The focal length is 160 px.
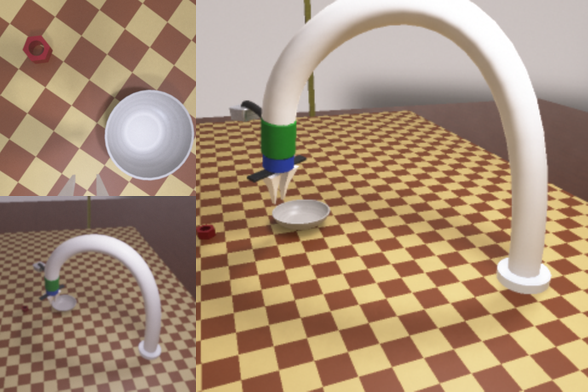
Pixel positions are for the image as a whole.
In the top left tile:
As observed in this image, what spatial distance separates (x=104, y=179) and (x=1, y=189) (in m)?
0.154

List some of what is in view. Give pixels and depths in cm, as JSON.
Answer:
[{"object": "bowl", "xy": [149, 135], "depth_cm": 23.3}, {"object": "nut", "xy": [32, 44], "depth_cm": 22.2}]

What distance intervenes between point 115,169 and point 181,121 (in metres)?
0.120

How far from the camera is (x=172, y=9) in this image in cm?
24.4

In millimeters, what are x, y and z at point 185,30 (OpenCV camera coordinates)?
(131, -101, 244)

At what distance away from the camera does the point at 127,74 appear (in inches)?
9.35

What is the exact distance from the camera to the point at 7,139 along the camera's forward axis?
0.740 ft

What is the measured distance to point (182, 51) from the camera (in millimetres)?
243

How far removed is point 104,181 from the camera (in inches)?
9.11

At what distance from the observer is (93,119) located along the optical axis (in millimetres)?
233

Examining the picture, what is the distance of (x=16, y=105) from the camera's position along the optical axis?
22.7 centimetres

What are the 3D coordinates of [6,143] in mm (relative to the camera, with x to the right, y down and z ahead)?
(-134, 67, 225)

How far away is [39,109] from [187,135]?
213 millimetres

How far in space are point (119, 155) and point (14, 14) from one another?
9.84 inches

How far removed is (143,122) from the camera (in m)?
0.233
